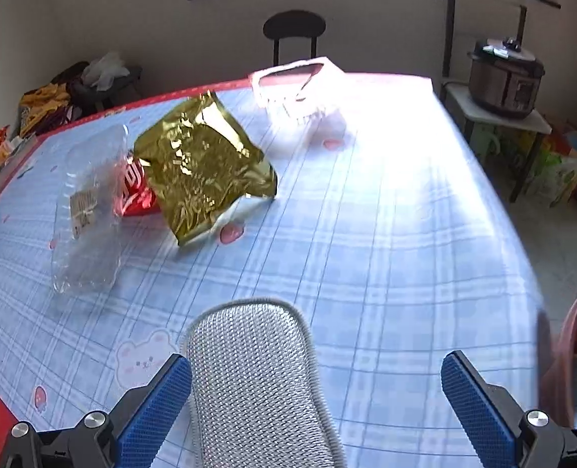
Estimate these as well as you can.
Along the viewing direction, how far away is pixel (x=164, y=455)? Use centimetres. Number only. 16.9
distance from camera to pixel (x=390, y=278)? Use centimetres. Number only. 22.6
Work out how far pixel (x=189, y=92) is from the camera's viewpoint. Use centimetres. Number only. 58.4
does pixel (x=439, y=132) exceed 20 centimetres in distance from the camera yep
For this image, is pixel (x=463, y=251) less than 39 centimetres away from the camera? yep
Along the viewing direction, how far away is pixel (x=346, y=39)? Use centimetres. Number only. 111.5
